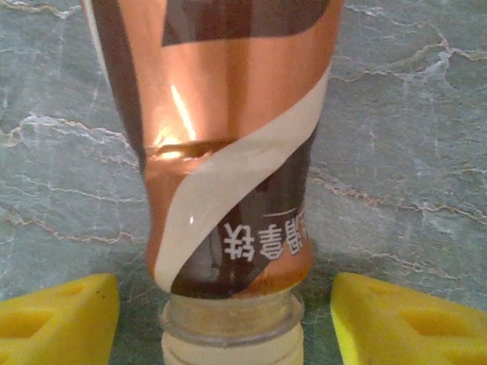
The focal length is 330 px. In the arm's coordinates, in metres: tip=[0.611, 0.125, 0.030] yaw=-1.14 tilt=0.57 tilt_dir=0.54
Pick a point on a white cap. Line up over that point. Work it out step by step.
White cap: at (280, 353)
Going straight down, the gripper lands at: (225, 288)
Offset right in the picture: about 0.013 m
Offset up in the picture: about -0.006 m
Picture right, in the arm's axes = (cos(yaw), sin(yaw)) = (cos(-1.14), sin(-1.14)) = (0.418, -0.909)
Picture up, in the arm's axes = (-sin(yaw), cos(yaw)) = (0.909, 0.418)
Move = offset right * picture right + offset up * picture up = 0.013 * (0.418, -0.909) + (-0.006) * (0.909, 0.418) = (0.000, -0.014) m
Target = tip + move = (0.611, 0.125) + (0.000, -0.014) = (0.611, 0.111) m
Length of the move = sqrt(0.000^2 + (-0.014)^2) = 0.014 m
Lined up to begin with (within 0.02 m)? 0.014 < 0.02, so yes
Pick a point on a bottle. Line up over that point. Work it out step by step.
Bottle: at (215, 52)
Going straight down, the gripper lands at: (225, 288)
Offset right in the picture: about 0.001 m
Offset up in the picture: about 0.048 m
Picture right, in the arm's axes = (cos(yaw), sin(yaw)) = (cos(-1.14), sin(-1.14)) = (0.418, -0.909)
Picture up, in the arm's axes = (-sin(yaw), cos(yaw)) = (0.909, 0.418)
Move = offset right * picture right + offset up * picture up = 0.001 * (0.418, -0.909) + 0.048 * (0.909, 0.418) = (0.044, 0.019) m
Target = tip + move = (0.611, 0.125) + (0.044, 0.019) = (0.655, 0.144) m
Length of the move = sqrt(0.044^2 + 0.019^2) = 0.048 m
Lined up to begin with (within 0.02 m)? 0.048 >= 0.02, so no
